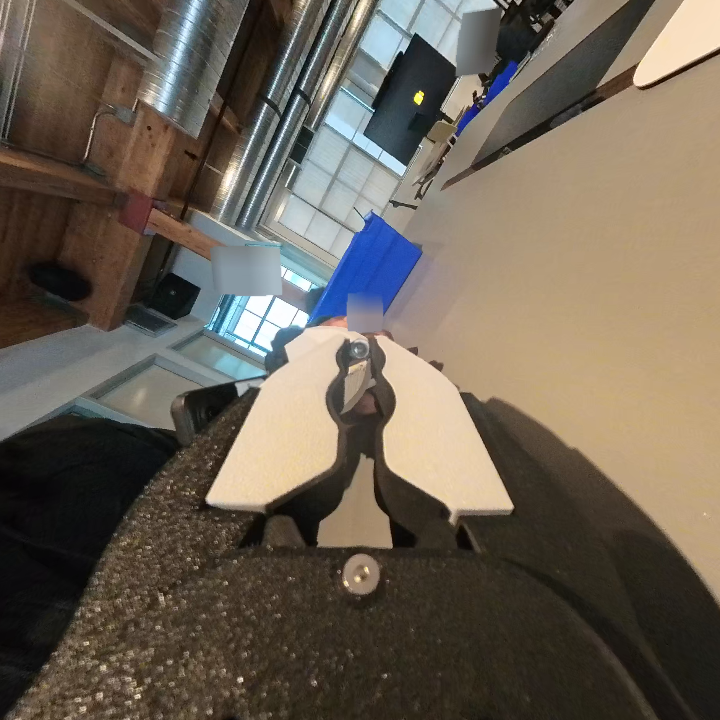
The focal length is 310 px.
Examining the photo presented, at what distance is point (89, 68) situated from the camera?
7.352ft

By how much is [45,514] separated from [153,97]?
267.7 cm

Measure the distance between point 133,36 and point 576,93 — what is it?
134.99 inches

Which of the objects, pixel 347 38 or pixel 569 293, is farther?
pixel 347 38

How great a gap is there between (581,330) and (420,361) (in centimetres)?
9.5

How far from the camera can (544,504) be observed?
0.206 feet

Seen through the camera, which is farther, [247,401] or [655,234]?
[655,234]

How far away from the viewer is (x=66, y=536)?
0.886 feet

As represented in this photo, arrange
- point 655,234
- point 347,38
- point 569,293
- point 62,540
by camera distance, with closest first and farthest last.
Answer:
point 655,234, point 569,293, point 62,540, point 347,38

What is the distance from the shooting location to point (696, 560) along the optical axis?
0.08 meters

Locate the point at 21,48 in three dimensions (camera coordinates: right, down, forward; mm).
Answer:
(-1908, -1757, 1732)

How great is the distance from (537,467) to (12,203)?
3.48 meters

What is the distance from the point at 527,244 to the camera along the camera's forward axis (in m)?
0.23

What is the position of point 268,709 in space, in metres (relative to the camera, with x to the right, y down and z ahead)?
(-0.011, 0.042, 0.037)

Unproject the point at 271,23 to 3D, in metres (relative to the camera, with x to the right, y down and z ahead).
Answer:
(-1.050, -3.977, 3.627)

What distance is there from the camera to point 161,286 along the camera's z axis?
13.157 feet

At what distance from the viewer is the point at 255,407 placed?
0.280 feet

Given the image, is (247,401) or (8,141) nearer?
(247,401)

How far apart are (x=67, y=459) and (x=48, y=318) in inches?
131.48

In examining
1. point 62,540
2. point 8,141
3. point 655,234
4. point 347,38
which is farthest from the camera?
point 347,38

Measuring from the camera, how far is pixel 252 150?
4071mm

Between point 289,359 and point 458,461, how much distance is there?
190 mm

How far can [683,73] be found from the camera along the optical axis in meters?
0.17
